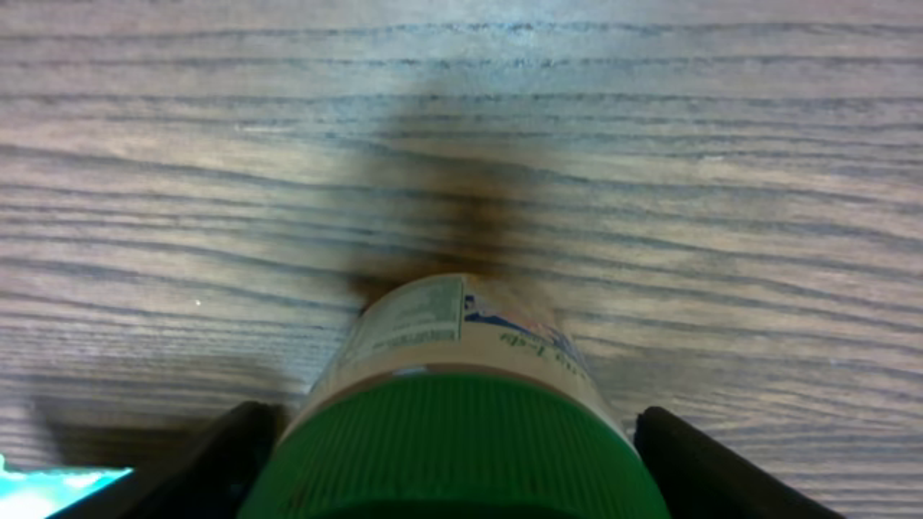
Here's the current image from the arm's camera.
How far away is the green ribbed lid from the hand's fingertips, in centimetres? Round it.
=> ~4 cm
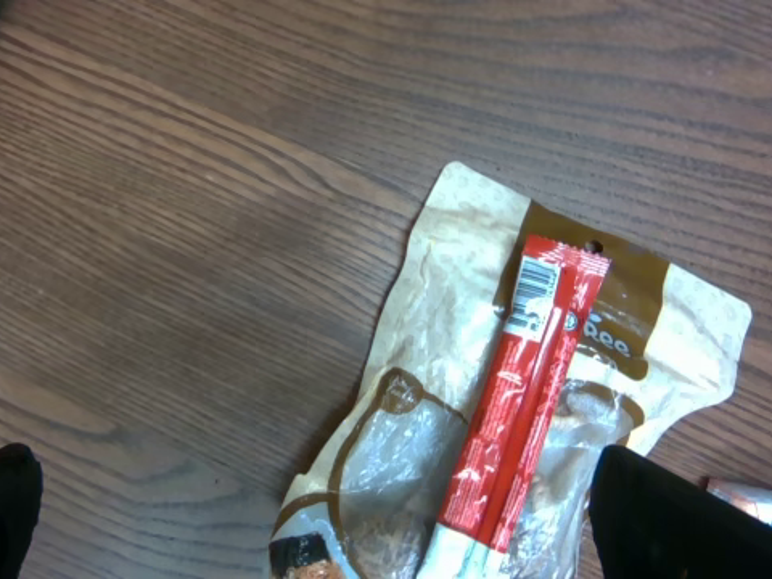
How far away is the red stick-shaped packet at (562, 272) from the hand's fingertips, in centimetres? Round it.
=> ~16 cm
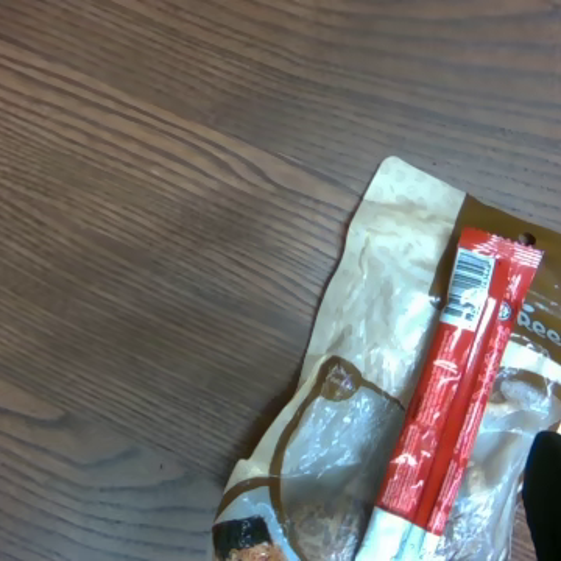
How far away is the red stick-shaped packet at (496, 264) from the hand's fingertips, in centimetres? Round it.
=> ~16 cm
